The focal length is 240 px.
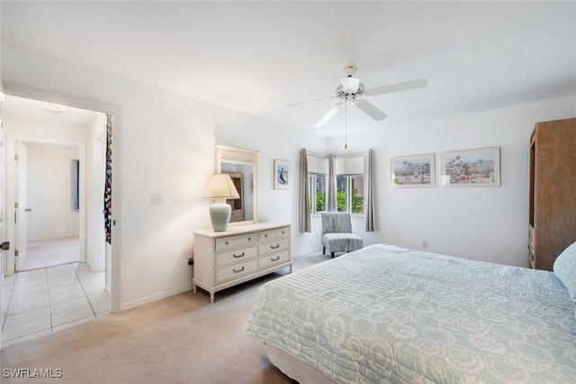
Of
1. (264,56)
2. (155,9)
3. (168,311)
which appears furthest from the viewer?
(168,311)

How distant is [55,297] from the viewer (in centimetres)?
290

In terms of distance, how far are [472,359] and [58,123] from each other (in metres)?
5.74

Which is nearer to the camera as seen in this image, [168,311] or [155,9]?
[155,9]

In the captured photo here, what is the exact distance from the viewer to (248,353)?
193 cm

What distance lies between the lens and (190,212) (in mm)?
3225

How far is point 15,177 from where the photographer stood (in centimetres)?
368

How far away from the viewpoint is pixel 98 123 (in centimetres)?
366

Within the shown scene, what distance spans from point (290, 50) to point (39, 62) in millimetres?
2251

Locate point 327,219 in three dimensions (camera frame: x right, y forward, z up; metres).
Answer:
(0.79, 4.89, -0.55)

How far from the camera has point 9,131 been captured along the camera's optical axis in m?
3.60

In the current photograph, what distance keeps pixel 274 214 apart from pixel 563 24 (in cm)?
379

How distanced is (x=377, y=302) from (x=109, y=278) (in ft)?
10.7

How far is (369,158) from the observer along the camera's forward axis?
4793mm

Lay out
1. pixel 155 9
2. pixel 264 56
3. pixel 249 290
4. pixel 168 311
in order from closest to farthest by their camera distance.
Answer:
pixel 155 9 → pixel 264 56 → pixel 168 311 → pixel 249 290

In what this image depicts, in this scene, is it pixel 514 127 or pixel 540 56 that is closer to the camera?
pixel 540 56

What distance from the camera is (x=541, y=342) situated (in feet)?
3.34

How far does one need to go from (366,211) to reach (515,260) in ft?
7.37

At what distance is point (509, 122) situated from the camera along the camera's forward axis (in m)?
3.52

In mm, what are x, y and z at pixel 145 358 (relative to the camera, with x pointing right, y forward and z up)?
(-1091, 1862, -1270)

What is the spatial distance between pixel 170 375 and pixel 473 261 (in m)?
2.63

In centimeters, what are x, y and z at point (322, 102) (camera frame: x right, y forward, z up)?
(47, 331, 122)

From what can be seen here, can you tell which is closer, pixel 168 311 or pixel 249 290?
pixel 168 311
